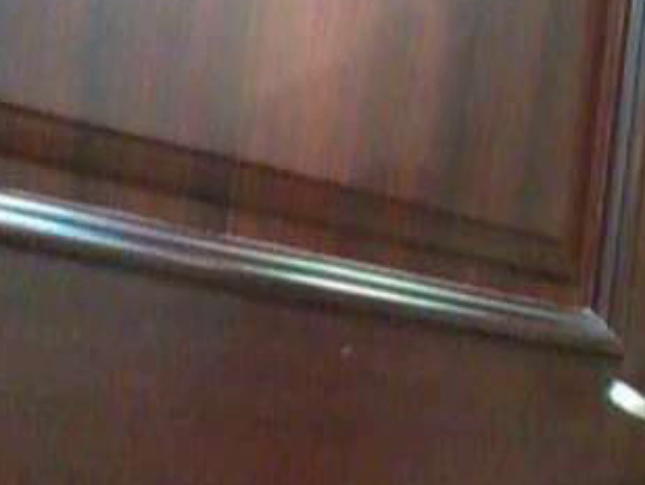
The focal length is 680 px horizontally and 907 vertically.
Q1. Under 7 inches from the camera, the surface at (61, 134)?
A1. No

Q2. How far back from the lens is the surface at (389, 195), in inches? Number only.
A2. 14.1

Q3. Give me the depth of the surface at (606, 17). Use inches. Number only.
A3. 15.1

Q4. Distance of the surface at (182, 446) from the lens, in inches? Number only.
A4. 13.2

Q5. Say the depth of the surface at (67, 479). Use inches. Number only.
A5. 12.9

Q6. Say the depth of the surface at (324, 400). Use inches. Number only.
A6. 13.7

